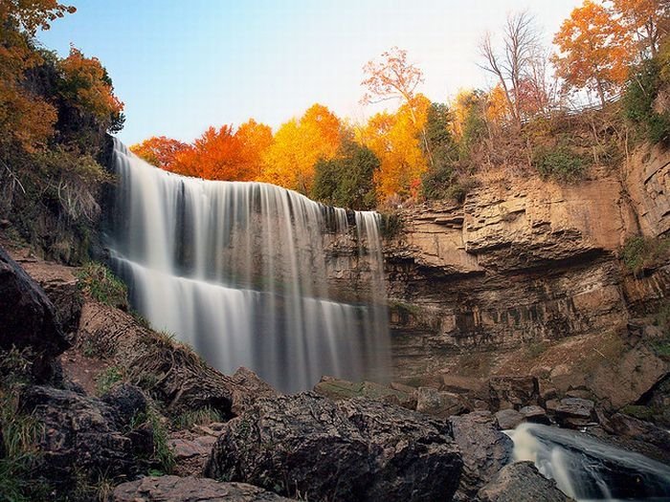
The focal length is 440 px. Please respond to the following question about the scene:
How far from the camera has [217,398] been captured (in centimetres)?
746

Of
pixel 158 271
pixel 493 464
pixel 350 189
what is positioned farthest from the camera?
pixel 350 189

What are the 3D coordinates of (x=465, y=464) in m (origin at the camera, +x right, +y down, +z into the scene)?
(2.12, 3.46, 7.15)

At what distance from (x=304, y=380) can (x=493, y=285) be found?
32.1 feet

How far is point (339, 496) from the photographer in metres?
4.02

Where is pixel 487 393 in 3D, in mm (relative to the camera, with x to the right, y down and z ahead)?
(5654, 5282, 16344)

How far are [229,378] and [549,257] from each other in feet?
51.7

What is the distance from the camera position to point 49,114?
10.6 m

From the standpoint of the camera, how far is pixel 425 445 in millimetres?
4699

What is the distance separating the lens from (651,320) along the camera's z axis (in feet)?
53.2

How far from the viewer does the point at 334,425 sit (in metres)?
4.39

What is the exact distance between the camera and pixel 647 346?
1483 centimetres

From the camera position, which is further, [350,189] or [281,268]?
[350,189]

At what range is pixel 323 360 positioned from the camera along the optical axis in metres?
19.8

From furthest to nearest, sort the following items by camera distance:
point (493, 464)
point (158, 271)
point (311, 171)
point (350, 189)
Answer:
point (311, 171), point (350, 189), point (158, 271), point (493, 464)

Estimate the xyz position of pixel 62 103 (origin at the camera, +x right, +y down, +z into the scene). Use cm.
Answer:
(-808, -437, 1309)

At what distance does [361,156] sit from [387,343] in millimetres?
10270

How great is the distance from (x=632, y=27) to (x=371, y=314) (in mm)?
19670

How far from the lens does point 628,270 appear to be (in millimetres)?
18188

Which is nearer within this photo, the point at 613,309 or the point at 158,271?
the point at 158,271

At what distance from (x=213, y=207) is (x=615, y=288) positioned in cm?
1741

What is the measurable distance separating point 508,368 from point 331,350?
26.4 ft
